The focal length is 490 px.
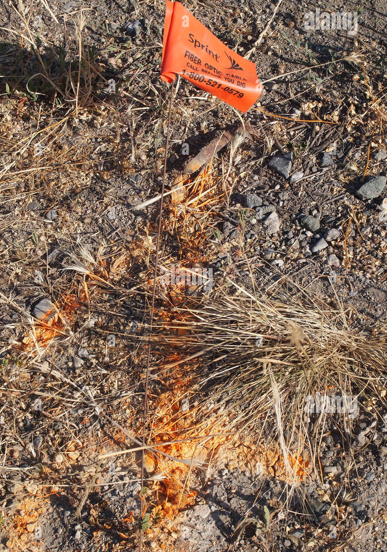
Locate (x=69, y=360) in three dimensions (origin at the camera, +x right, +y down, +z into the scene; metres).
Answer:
(-0.57, 0.39, 2.24)

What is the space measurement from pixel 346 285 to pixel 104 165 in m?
1.42

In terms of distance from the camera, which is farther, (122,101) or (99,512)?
(122,101)

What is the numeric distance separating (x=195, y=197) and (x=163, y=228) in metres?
0.23

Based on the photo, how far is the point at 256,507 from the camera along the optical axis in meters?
1.93

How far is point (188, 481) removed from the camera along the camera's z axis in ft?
6.50

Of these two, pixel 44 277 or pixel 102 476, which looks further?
pixel 44 277

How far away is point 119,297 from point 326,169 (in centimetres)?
128

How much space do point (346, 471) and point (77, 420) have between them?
1.15 metres

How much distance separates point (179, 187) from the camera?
2.58 meters

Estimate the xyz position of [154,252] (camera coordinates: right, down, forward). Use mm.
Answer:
(-193, -114, 2453)

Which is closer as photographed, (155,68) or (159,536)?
(159,536)

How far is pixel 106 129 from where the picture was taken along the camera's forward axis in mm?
2790

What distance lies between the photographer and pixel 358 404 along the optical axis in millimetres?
2087

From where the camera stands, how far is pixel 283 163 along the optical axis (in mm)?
2640

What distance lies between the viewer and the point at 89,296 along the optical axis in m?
2.36

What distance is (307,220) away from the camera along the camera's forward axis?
2498mm

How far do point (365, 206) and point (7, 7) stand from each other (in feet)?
8.14

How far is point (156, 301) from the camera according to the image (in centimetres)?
233

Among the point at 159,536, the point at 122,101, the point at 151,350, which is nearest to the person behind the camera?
the point at 159,536

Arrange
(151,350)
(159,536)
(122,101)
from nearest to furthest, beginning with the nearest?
(159,536), (151,350), (122,101)

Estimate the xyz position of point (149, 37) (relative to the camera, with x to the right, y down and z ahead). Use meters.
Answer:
(-0.26, -1.41, 2.99)

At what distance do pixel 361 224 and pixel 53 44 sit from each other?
207cm
